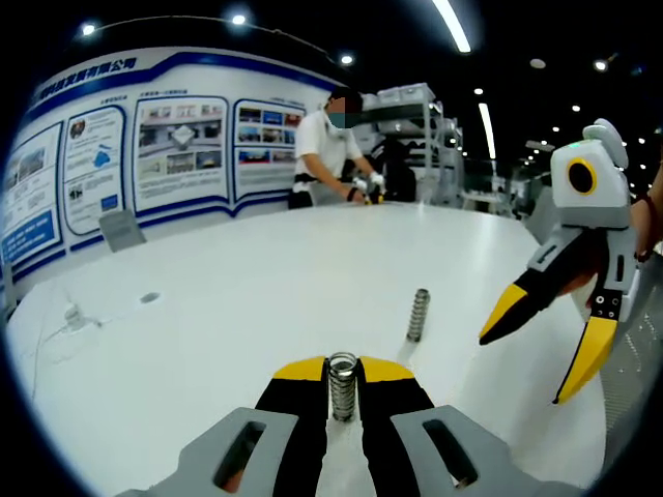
[request] what is distance of the spot at (x=334, y=436) to the camera
[reply] Approx. 0.112 m.
[request] what depth is the spot at (x=202, y=329) at
[reply] Approx. 0.216 m.
[request] From the camera's point of view, how much farther is the spot at (x=520, y=207) than the coiled grey spring at (x=342, y=388)?
[reply] Approx. 3.762 m.
[request] Between the spot at (x=399, y=96) and the spot at (x=452, y=370), which is further from where the shot was taken?
[reply] The spot at (x=399, y=96).
